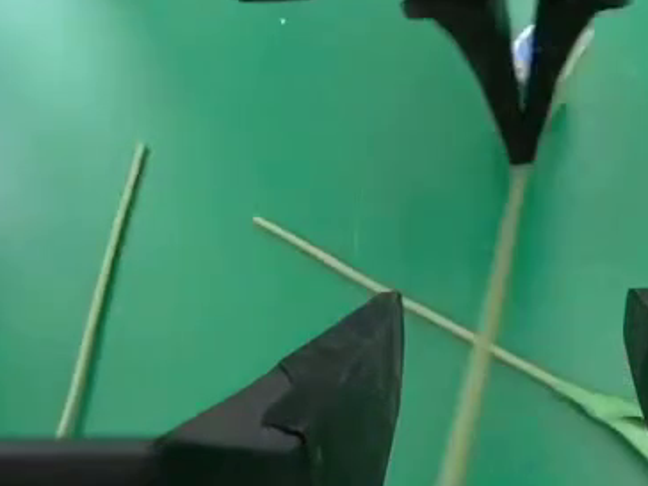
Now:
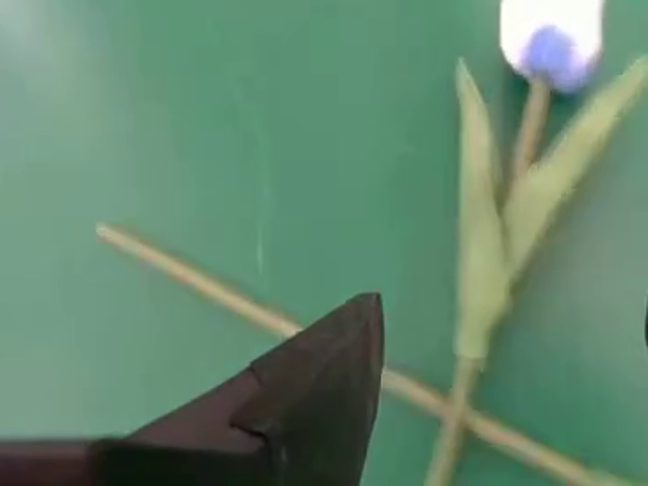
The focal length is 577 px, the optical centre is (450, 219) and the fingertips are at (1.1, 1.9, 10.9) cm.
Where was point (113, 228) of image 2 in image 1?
[263, 218]
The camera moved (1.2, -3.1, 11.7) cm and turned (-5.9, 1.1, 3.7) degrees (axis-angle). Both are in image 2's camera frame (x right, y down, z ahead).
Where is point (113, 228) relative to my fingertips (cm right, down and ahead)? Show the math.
Same point in image 1: (263, 218)
Lens distortion: small
With the camera's turn undone = (263, 218) rotated by (5.9, -1.1, -3.7) degrees = (248, 171)
Parallax in x = 248 - 113 = 135 px
Pixels from centre = 248 - 450 = -202 px
Depth = (focal length * move right - pixels from centre * move ahead) / parallax = (577 * 1.2 - (-202) * 11.7) / 135 = (692.4 - (-2363.4)) / 135 = 3055.8 / 135 = 22.6 cm
Right of the camera = (x - centre x) * depth / focal length = (113 - 450) * 22.6 / 577 = -13.2 cm
Down from the camera = (y - centre y) * depth / focal length = (228 - 219) * 22.6 / 577 = 0.4 cm
Offset = (right, down, depth) - fingertips = (-13.2, 0.4, 22.6) - (1.1, 1.9, 10.9) = (-14.3, -1.5, 11.7) cm
Is that point where the fingertips would close? no
